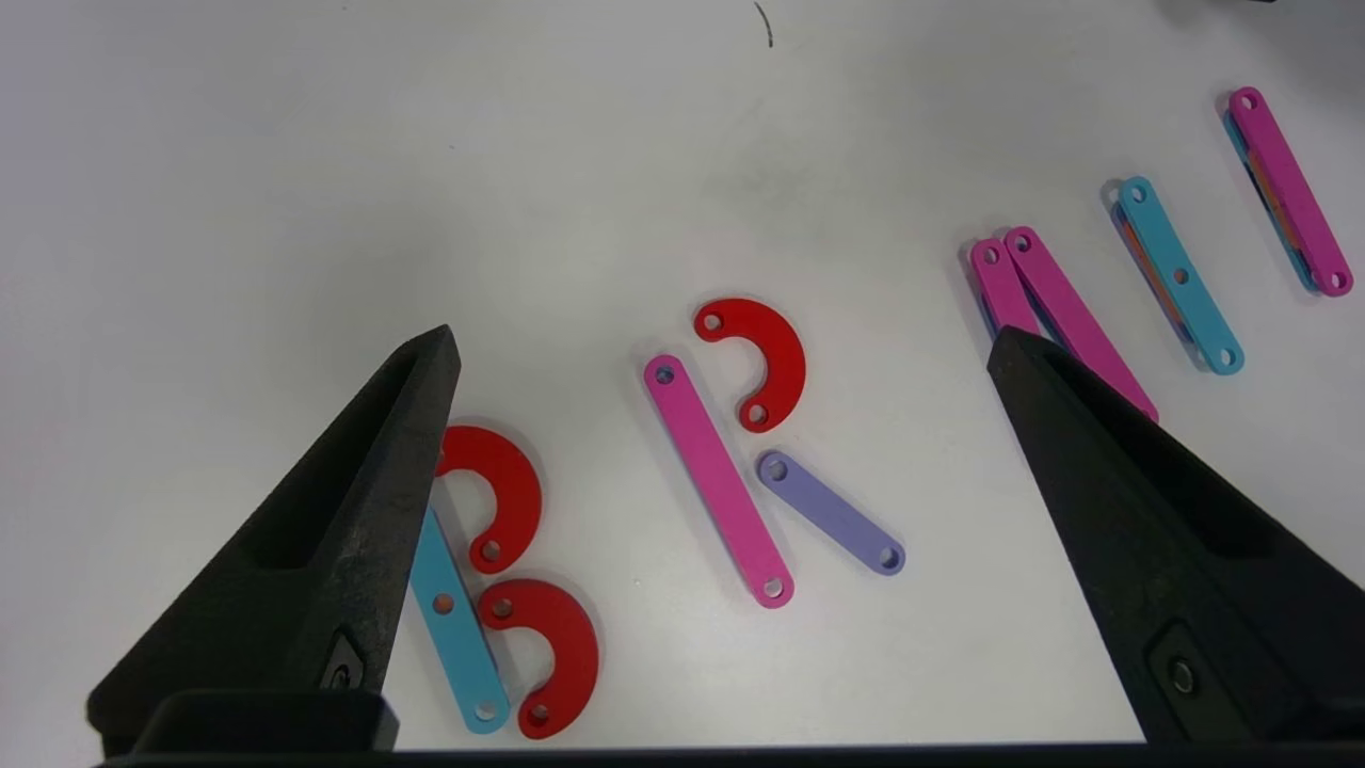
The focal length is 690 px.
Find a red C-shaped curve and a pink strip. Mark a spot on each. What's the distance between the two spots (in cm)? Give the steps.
Red C-shaped curve: at (481, 451), depth ≈ 32.1 cm
Pink strip: at (670, 387), depth ≈ 32.9 cm
Difference in the image plane ≈ 9.3 cm
Depth difference = 32.9 − 32.1 = 0.8 cm
Straight-line distance = √(difference in the image plane² + depth difference²) = √(9.3² + 0.8²) = 9.3 cm
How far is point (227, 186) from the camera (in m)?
0.329
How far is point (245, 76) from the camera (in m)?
0.336
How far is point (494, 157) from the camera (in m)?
0.345
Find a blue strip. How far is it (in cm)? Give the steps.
Pixel: (1144, 211)
Edges: (1126, 180), (1232, 373)
Span in pixels = √((1232 − 1126)² + (373 − 180)²) = 220 px
Actual span ≈ 11.9 cm
Depth = focal length × actual span / span in pixels = 690 × 11.9 / 220 = 37.3 cm
